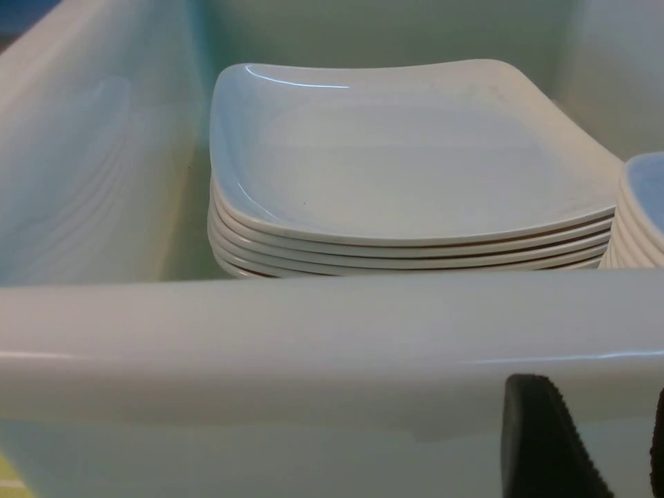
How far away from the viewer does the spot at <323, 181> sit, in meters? 0.362 m
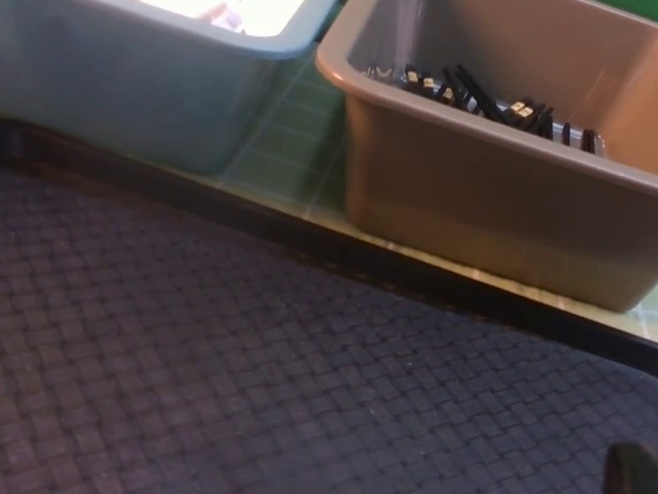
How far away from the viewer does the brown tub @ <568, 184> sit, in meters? 0.341 m
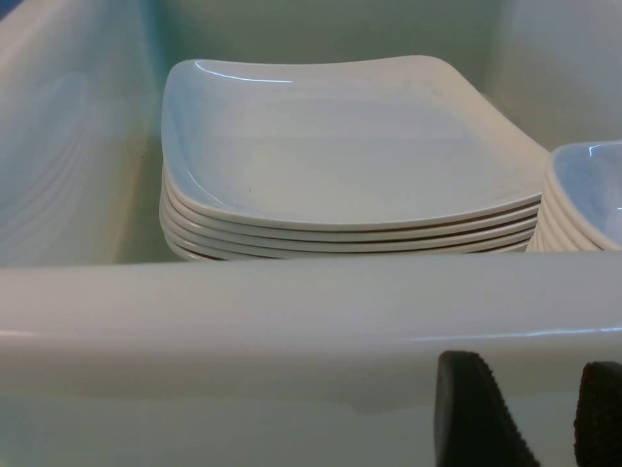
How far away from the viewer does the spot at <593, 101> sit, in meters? 0.392 m
